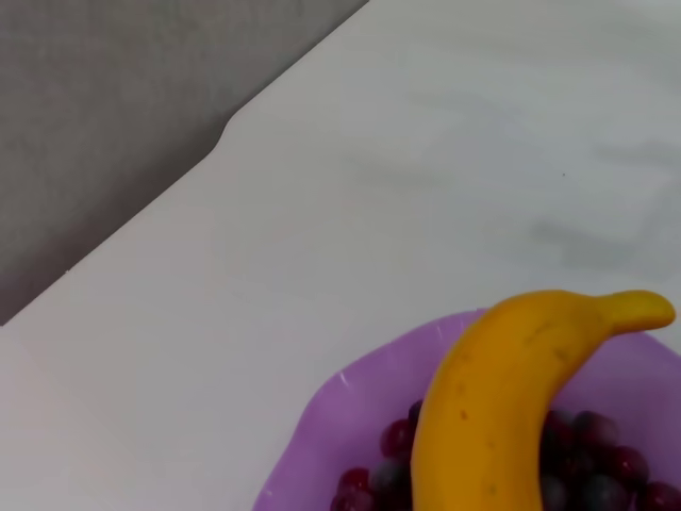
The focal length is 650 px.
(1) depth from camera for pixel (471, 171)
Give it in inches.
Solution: Maybe 17.1 in.
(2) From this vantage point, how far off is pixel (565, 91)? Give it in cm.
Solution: That's 45.8 cm.
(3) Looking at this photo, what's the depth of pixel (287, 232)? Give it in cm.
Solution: Approximately 45.6 cm.
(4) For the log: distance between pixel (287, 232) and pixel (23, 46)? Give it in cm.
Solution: The distance is about 22.6 cm.
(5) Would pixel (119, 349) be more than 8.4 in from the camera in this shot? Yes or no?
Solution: yes
